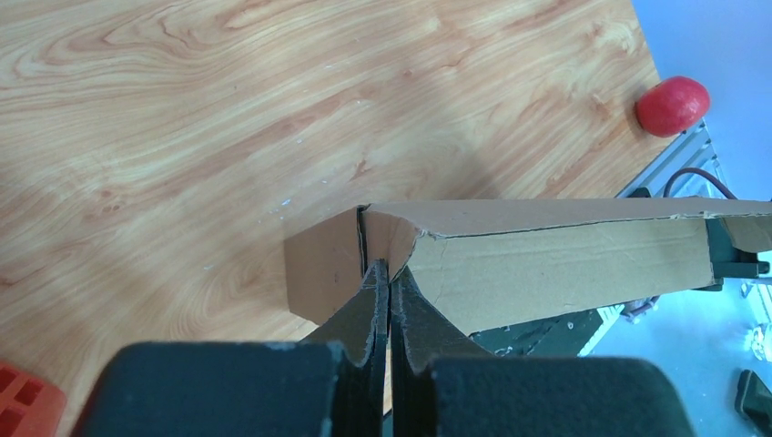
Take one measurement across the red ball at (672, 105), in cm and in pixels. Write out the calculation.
Physical size ≈ 7.0 cm
Edge pixels: (659, 83), (686, 128)
Size in pixels = √((686 - 659)² + (128 - 83)²) = 52 px
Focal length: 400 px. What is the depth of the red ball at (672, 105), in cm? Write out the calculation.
Distance from the camera = focal length × physical size / size in pixels = 400 × 7.0 / 52 = 53.8 cm
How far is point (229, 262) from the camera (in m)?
0.308
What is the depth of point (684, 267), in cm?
26.2
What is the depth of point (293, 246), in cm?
30.1
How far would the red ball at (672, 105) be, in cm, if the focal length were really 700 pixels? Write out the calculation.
Distance from the camera = focal length × physical size / size in pixels = 700 × 7.0 / 52 = 94.2 cm
